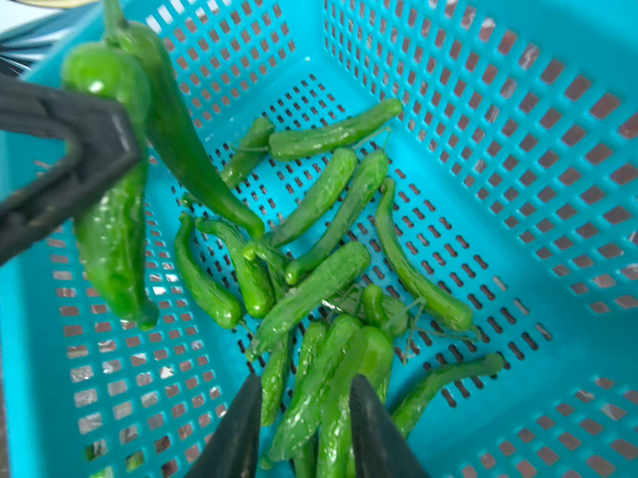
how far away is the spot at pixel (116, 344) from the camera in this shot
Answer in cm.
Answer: 15
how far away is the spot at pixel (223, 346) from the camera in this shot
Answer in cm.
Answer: 20
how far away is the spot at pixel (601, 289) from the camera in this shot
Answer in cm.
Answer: 14
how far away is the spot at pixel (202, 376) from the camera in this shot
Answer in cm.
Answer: 18
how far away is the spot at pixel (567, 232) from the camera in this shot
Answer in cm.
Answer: 14
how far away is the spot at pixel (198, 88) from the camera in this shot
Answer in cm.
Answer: 24
